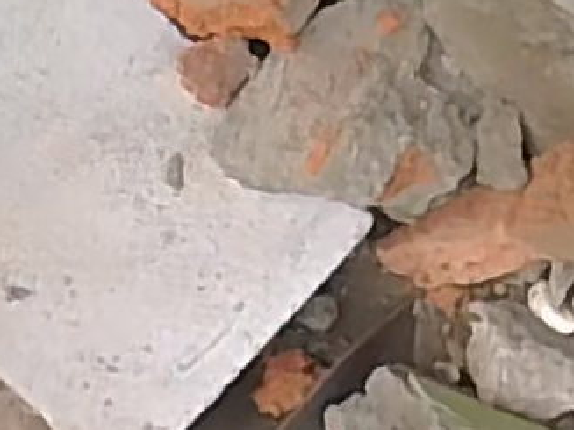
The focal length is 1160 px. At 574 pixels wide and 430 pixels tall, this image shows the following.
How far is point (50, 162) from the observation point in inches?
24.39

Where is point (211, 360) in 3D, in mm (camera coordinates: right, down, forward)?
(-40, 77, 626)

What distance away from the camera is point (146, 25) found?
616 millimetres

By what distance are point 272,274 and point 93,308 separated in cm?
9.6

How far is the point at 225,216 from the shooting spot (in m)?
0.624

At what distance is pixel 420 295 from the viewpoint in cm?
70.6

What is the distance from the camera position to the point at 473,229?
65.4 cm

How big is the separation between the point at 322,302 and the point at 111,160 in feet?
0.513

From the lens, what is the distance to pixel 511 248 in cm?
65.2

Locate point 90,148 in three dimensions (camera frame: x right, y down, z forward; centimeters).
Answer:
(-10.5, -3.6, 61.9)

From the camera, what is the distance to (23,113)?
619 mm

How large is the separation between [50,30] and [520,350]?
31.4 cm

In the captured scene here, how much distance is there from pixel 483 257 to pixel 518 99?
3.75 inches

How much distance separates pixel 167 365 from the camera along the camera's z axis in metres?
0.624

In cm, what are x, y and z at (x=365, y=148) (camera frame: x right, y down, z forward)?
(4.0, -3.4, 58.7)

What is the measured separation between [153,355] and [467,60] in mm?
230

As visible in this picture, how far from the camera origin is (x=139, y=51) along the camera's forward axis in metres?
0.617

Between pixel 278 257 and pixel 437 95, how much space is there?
12.1 centimetres
